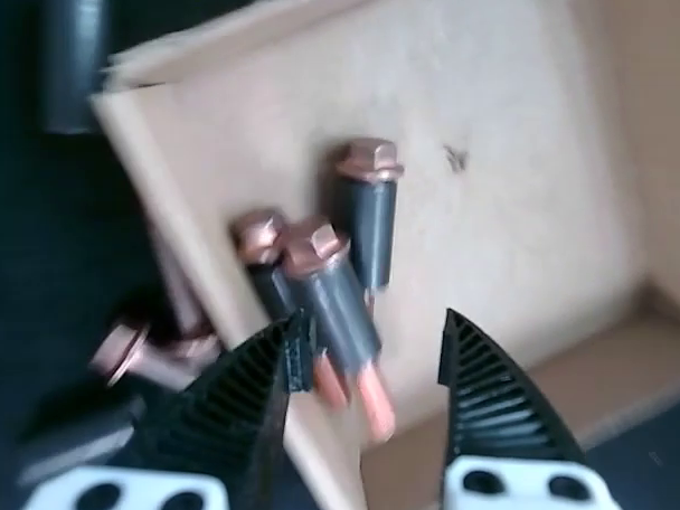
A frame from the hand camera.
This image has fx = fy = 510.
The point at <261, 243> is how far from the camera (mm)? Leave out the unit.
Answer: 162
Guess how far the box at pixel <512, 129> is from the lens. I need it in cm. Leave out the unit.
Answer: 18
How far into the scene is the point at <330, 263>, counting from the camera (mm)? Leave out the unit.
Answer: 160
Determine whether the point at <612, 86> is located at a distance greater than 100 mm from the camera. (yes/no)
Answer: yes
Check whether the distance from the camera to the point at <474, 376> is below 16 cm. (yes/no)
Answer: yes
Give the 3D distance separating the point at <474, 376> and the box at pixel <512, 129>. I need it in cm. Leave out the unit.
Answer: 11
